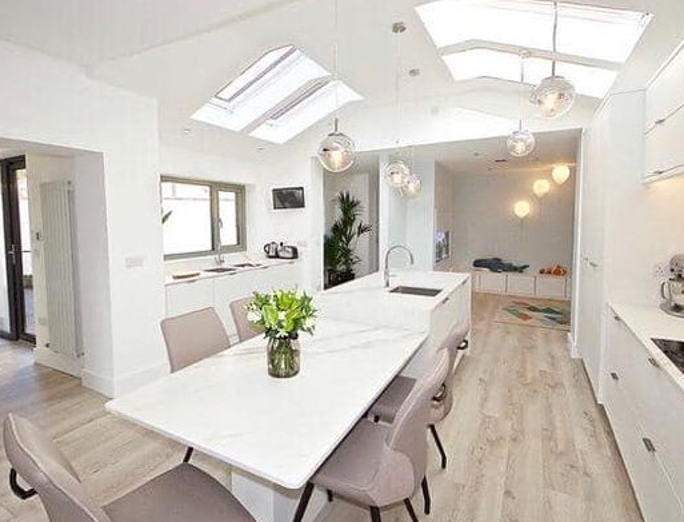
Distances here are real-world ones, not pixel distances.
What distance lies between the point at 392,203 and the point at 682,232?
3406mm

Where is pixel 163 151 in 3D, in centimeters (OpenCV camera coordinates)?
(-197, -121, 423)

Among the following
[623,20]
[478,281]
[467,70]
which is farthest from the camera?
[478,281]

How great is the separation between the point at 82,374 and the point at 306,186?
3.51 m

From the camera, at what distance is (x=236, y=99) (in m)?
4.37

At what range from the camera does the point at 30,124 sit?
8.07 ft

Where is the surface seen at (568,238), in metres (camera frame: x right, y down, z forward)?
(4.12, -0.44, 7.62)

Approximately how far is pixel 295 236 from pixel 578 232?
349cm

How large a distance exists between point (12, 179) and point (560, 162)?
25.0ft

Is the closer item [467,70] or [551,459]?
[551,459]

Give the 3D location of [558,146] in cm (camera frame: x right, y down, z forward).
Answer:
(275, -148, 528)

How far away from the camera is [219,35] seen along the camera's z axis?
9.95 feet

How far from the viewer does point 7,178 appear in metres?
4.14

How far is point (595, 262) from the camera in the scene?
3377mm

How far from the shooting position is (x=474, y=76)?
4133 millimetres

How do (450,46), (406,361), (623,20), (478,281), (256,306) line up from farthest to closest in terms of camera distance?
(478,281) > (450,46) > (623,20) > (406,361) > (256,306)

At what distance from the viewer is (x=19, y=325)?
439 cm

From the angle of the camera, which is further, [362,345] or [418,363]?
[418,363]

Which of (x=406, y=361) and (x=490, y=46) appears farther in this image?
(x=490, y=46)

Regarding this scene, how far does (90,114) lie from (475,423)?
11.7 feet

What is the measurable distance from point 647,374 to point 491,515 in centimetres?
162

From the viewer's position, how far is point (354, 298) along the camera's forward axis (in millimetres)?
3009

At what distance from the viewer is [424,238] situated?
20.9 ft
